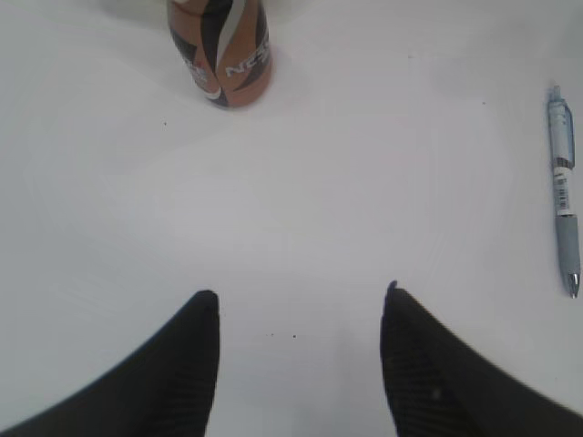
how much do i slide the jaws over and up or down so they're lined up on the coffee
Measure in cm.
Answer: About 4.2 centimetres left and 6.0 centimetres up.
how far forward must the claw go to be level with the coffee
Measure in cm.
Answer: 16.7 centimetres ahead.
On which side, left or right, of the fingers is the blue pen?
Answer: Should be right.
